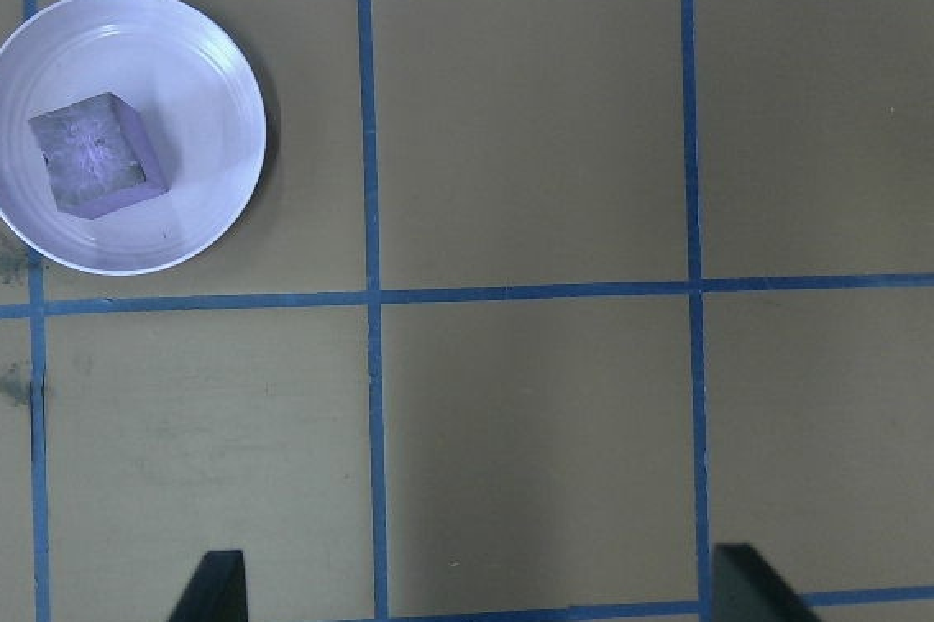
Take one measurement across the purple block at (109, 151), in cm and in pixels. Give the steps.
Real size ≈ 6.8 cm
Edge pixels: (47, 173), (147, 139)
Size in pixels = √((147 − 47)² + (173 − 139)²) = 106 px
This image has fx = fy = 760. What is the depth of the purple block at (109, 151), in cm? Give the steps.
Depth = focal length × real size / size in pixels = 760 × 6.8 / 106 = 48.8 cm
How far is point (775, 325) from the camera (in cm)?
56.8
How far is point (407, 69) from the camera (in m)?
0.559
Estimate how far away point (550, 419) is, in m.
0.559
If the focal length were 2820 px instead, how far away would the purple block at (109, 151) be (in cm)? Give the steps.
Depth = focal length × real size / size in pixels = 2820 × 6.8 / 106 = 180.9 cm
